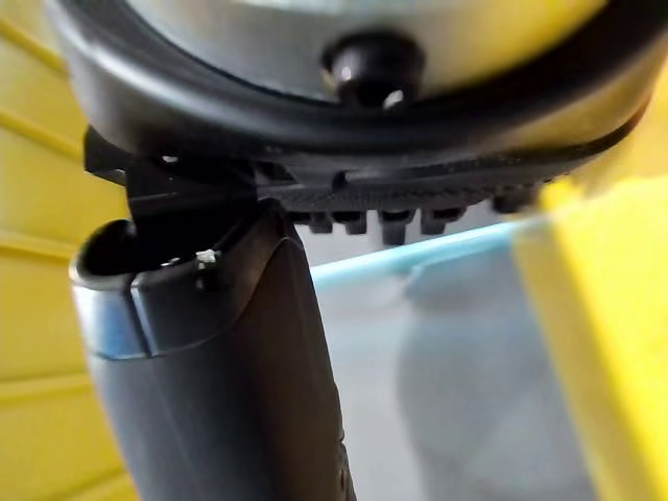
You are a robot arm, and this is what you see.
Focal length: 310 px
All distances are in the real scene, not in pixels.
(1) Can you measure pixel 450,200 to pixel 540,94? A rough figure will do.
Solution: Roughly 3 cm
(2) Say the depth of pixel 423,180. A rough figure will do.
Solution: Roughly 7 cm
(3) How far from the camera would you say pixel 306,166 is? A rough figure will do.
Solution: Roughly 6 cm
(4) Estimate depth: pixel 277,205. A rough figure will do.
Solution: Roughly 7 cm
